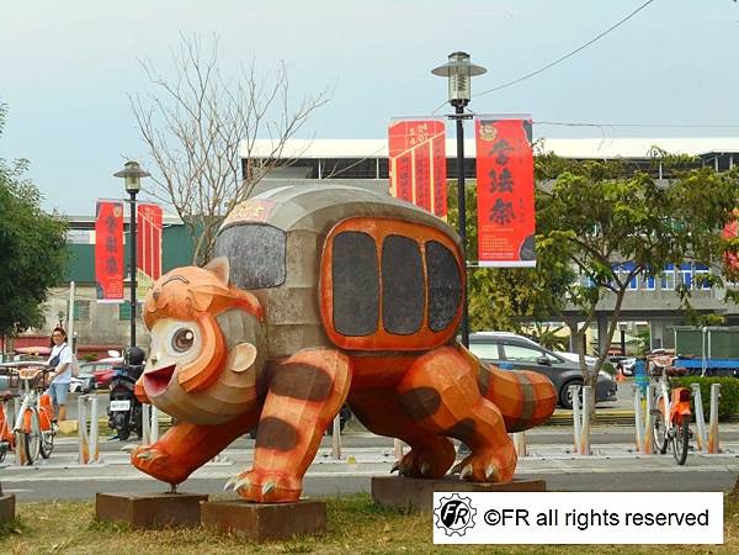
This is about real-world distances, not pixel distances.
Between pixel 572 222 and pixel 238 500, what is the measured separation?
13.3 m

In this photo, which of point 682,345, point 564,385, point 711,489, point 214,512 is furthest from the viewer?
point 682,345

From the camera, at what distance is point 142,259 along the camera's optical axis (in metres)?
24.8

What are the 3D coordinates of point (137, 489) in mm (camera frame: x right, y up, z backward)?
(-2442, -2222, -12164)

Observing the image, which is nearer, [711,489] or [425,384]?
[425,384]

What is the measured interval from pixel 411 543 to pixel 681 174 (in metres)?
13.7

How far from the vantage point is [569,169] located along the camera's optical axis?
21.1 m

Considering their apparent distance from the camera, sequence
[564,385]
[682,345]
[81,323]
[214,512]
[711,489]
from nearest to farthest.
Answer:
[214,512] → [711,489] → [564,385] → [682,345] → [81,323]

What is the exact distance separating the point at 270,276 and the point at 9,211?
2728 cm

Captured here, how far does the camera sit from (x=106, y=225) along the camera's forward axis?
25.6m

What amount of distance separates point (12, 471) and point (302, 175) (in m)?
35.5

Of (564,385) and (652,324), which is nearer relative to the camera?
(564,385)

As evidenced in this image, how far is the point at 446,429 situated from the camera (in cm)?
893

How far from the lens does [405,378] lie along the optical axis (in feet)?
29.2

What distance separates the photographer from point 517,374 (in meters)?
9.78

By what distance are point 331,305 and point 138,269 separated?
1747 centimetres

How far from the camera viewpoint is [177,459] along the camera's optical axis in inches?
347

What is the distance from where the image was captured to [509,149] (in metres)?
17.2

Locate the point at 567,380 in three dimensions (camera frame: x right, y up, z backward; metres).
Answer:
(3.97, -2.07, -23.25)

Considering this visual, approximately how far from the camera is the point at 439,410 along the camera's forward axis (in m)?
8.84

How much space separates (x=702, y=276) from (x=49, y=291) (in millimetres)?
28913

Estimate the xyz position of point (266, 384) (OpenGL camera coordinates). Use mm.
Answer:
(-741, -768, -8336)
